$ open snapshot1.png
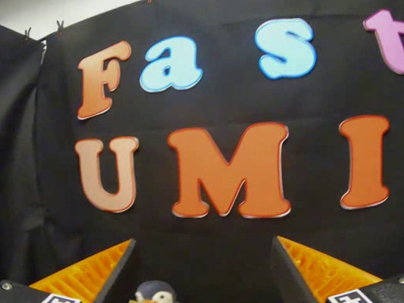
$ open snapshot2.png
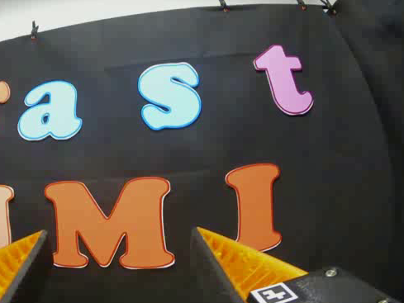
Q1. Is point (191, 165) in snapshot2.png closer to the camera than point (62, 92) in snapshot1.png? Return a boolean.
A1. True

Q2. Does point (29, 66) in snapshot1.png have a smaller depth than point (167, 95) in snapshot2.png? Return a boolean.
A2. False

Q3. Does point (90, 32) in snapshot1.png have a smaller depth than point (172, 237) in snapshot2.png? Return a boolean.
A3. False

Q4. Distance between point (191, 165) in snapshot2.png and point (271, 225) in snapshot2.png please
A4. 30.3 cm.

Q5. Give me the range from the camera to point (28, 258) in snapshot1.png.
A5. 88.2 cm.

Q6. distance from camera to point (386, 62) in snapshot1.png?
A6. 61.9 cm.

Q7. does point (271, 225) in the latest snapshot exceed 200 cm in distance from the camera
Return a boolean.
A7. False

